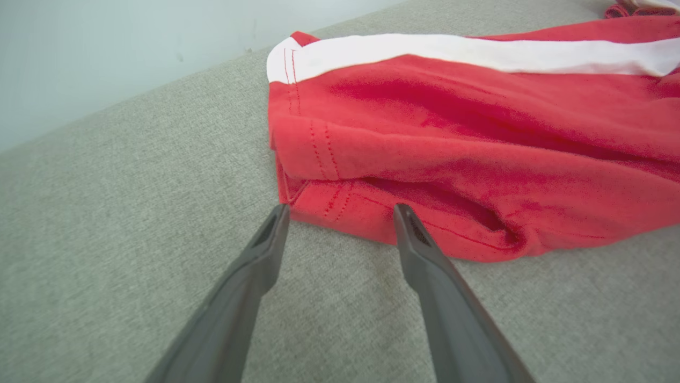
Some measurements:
> What depth would a depth sensor at the camera report for the point at 100,155, in mm? Return JSON.
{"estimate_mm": 142}
> Tell me if the point at 148,201 is nearer to the camera than 50 millimetres. Return JSON.
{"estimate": false}
> Taking the point at 145,279 as the closer one, how much farther is the point at 207,29, in mm? Return JSON.
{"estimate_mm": 193}
